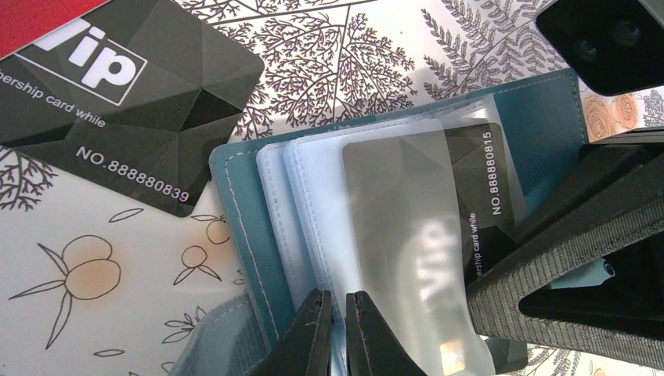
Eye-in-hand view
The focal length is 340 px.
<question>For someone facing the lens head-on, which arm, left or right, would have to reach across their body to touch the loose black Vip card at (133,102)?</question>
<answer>Left.</answer>
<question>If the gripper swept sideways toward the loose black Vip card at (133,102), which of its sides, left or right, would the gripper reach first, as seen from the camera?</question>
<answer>Right.</answer>
